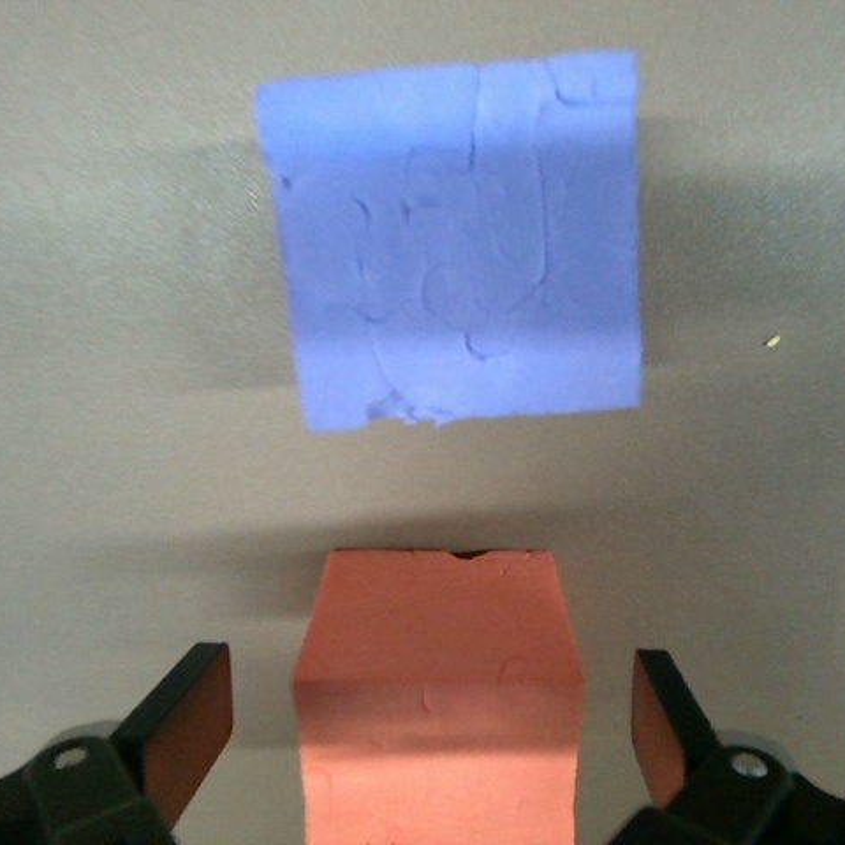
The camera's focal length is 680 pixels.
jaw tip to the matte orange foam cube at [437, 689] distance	2.5 cm
